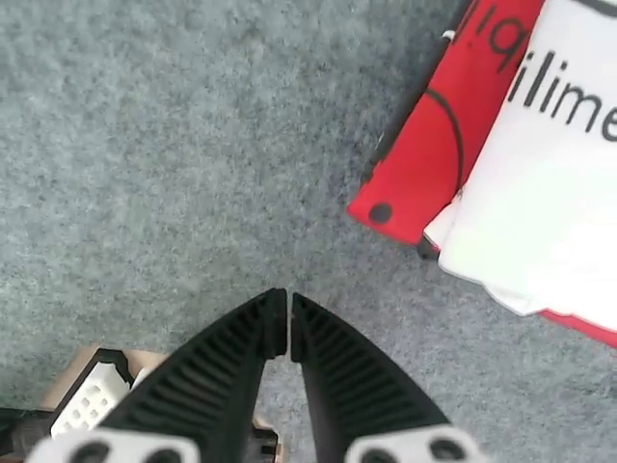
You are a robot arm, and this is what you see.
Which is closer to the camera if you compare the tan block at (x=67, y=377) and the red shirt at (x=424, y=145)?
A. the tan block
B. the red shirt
B
